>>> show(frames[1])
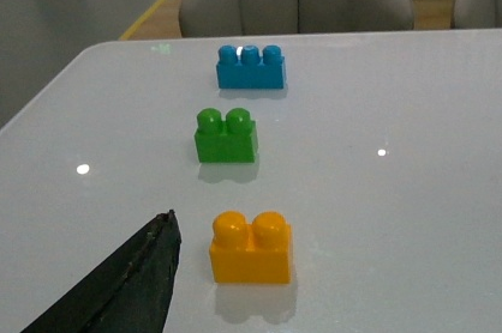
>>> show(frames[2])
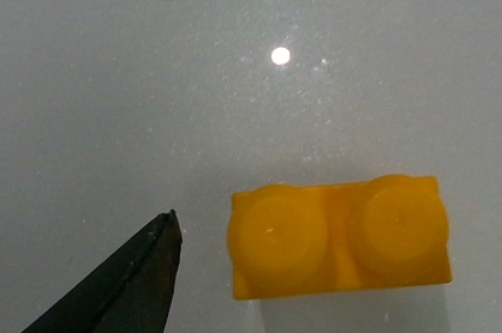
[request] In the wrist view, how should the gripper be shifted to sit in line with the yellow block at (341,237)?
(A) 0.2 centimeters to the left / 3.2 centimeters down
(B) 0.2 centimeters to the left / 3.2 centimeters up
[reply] (A)
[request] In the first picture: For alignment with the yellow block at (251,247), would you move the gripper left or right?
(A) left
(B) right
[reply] (A)
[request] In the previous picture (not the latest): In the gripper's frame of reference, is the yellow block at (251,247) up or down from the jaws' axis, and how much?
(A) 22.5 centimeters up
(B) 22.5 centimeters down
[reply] (B)
